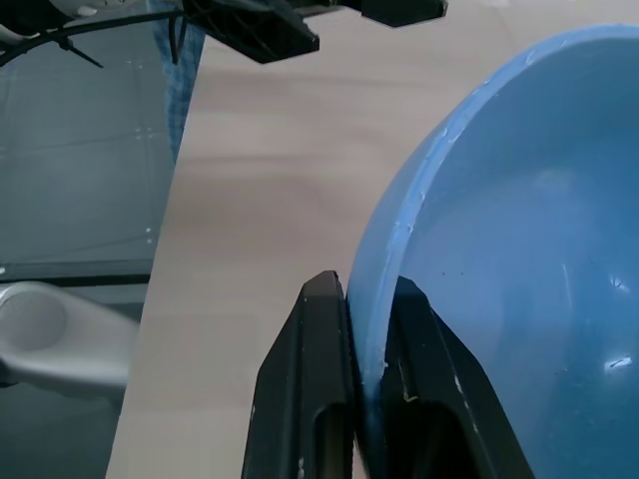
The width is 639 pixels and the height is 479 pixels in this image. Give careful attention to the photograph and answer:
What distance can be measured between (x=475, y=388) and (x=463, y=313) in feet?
0.21

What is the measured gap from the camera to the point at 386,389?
0.06m

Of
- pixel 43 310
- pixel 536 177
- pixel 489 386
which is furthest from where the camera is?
pixel 43 310

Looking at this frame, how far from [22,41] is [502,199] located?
0.31 m

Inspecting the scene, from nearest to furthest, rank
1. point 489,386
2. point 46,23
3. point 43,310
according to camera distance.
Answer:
point 489,386 < point 46,23 < point 43,310

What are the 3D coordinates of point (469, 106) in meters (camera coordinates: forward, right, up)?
(0.066, 0.026, 0.022)

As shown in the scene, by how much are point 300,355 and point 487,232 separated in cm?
8.1

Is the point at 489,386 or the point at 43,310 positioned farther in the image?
the point at 43,310

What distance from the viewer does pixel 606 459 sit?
0.419 ft

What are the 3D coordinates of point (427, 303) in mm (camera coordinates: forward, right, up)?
(72, 21, -12)

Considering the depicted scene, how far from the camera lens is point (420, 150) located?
0.227 ft

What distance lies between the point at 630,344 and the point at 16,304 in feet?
1.69

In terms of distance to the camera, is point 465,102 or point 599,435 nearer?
point 465,102

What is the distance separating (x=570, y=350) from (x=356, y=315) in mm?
107

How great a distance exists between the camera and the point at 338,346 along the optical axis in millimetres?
62

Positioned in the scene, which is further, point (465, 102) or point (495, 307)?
point (495, 307)

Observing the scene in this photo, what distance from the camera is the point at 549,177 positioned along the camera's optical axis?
0.399ft

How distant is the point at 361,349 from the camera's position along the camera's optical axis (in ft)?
0.21

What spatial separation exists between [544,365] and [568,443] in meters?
0.03

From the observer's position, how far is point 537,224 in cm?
12.5

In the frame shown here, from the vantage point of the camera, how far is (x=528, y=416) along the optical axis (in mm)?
131

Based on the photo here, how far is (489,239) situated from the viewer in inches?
4.71

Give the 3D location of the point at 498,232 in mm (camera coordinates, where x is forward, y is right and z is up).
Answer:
(120, 56, 2)
